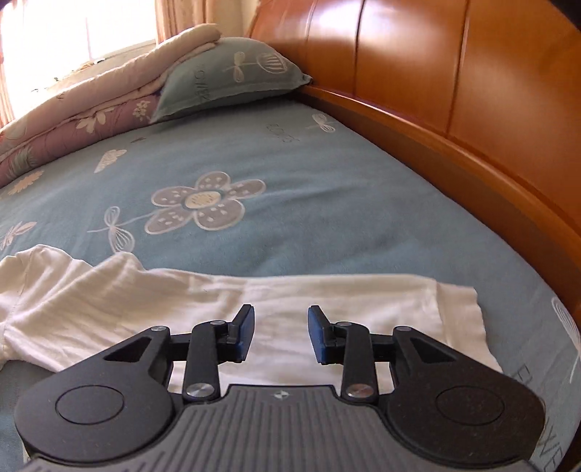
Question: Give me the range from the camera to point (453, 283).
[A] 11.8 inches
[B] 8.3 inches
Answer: [B]

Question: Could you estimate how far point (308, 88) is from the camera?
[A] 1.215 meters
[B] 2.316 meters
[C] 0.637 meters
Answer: [C]

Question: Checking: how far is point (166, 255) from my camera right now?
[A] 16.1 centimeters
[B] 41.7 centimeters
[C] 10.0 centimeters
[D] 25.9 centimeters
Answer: [D]

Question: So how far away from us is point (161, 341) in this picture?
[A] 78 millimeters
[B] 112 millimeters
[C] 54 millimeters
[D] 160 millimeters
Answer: [A]

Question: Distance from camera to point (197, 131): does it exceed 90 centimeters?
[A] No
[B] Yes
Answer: [A]

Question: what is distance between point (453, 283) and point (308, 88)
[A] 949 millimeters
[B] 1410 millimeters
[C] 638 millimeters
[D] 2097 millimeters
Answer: [C]

